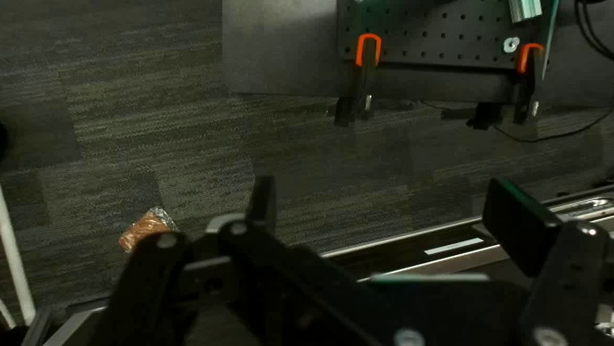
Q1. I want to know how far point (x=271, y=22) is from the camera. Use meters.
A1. approx. 0.54 m

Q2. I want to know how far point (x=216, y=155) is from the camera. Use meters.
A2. approx. 1.34 m

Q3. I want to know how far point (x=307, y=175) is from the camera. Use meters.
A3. approx. 1.38 m

